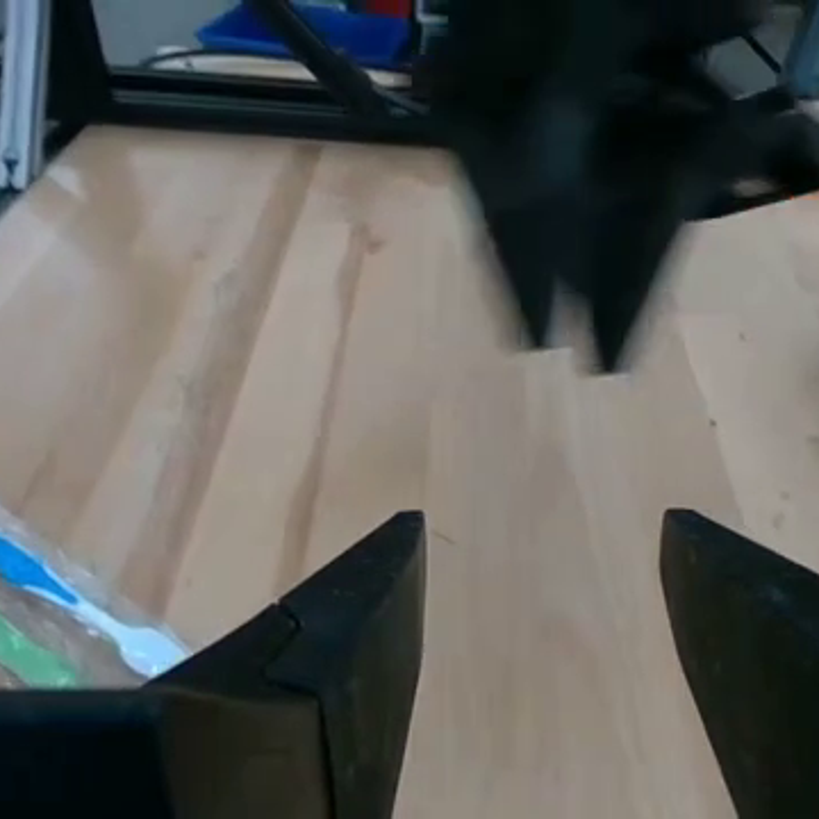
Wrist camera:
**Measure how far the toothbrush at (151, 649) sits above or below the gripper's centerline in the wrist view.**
11.2 centimeters down

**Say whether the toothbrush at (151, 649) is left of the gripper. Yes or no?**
yes

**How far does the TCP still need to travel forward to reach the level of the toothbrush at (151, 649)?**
11.4 centimeters

